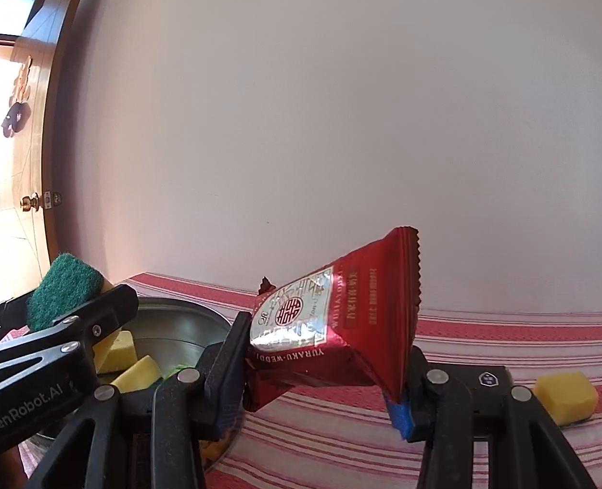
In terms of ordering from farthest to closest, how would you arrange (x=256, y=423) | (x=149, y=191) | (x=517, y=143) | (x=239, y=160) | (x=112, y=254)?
(x=112, y=254), (x=149, y=191), (x=239, y=160), (x=517, y=143), (x=256, y=423)

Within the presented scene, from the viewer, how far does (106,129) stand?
62.9 cm

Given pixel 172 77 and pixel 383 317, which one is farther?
pixel 172 77

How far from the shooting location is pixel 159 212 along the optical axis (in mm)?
605

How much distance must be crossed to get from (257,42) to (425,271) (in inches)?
19.65

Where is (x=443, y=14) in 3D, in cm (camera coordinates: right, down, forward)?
(22.4, -37.2, 32.4)

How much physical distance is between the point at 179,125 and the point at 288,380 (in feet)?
1.94

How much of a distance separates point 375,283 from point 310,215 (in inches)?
16.15

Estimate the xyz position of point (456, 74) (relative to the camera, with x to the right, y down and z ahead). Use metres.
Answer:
(0.234, -0.260, 0.348)

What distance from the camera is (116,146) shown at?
2.043 ft

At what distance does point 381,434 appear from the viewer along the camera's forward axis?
0.19 meters

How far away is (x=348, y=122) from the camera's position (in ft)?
1.42

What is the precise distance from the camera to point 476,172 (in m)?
0.37

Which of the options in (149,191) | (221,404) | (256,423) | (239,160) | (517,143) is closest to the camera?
(221,404)

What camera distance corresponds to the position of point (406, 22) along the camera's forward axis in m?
0.35

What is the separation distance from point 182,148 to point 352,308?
0.58 m

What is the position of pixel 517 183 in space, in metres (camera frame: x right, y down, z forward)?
(0.325, -0.094, 0.351)

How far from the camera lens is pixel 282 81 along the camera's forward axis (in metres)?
0.45

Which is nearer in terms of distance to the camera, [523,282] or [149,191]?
[523,282]

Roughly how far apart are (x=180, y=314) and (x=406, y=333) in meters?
0.32

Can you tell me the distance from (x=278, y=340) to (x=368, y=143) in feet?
1.31

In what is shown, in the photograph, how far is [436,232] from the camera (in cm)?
41.7

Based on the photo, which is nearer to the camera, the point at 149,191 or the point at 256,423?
the point at 256,423
